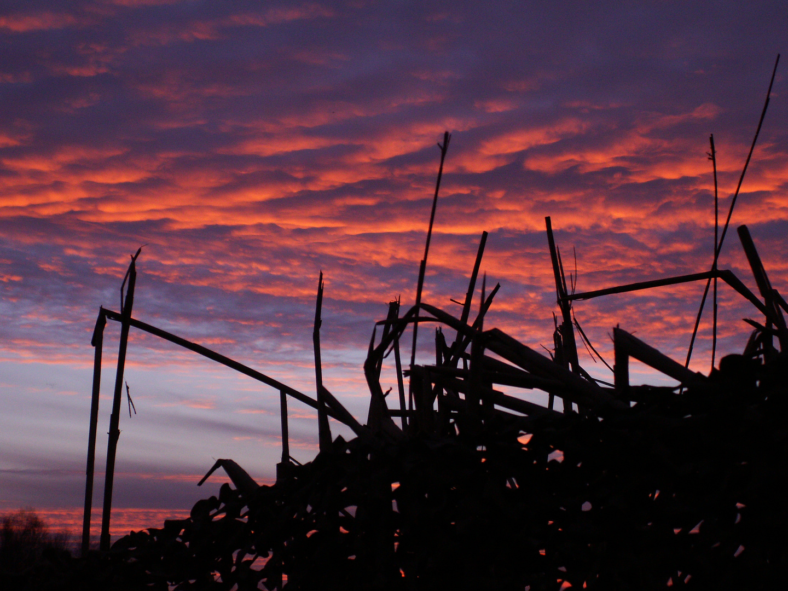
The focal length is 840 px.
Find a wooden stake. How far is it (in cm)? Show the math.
Pixel: (731, 212)
Edge pixels: (684, 365), (778, 53)
Apparent span = √((778 - 684)² + (365 - 53)²) = 326 px
Actual span ≈ 55.0 cm
Distance from the camera = focal length · actual span / apparent span = 840 · 55.0 / 326 = 141.7 cm
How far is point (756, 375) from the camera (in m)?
0.901
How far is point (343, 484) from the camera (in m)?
1.093
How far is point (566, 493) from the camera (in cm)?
97.5
